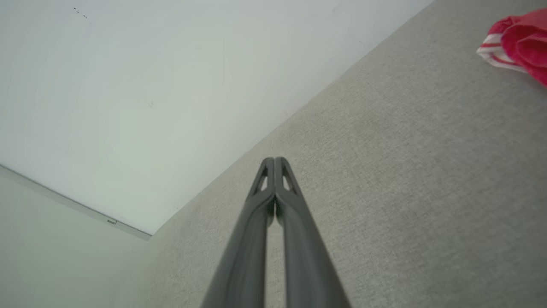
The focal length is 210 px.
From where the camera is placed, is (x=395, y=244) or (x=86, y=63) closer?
(x=395, y=244)

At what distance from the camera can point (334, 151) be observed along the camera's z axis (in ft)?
0.877

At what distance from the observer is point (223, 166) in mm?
761

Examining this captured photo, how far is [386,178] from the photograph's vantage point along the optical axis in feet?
0.634

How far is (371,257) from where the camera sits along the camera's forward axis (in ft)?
0.537

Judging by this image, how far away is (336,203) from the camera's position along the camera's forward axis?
214 mm

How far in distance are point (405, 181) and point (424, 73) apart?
14.8 centimetres

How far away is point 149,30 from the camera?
522mm

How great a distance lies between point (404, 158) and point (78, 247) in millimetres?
1164

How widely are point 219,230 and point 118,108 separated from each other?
1.832 feet

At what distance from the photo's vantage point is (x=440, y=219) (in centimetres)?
14.6

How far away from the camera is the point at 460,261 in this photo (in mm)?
127

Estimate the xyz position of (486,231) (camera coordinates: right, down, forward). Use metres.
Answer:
(0.137, 0.050, 0.126)

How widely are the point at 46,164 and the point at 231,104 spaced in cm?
79.3

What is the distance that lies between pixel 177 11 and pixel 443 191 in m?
0.623

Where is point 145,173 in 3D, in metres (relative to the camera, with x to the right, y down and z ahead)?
(-0.488, 0.080, 0.794)

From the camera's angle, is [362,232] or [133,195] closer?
[362,232]

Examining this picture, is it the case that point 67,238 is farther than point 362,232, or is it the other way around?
point 67,238

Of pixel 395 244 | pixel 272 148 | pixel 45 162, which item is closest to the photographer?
pixel 395 244

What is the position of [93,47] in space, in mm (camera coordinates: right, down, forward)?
(-485, -287, 545)

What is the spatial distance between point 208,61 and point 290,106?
0.858ft

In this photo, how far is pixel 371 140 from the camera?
23.4cm

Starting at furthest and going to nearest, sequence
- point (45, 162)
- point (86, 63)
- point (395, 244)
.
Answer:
point (45, 162) > point (86, 63) > point (395, 244)
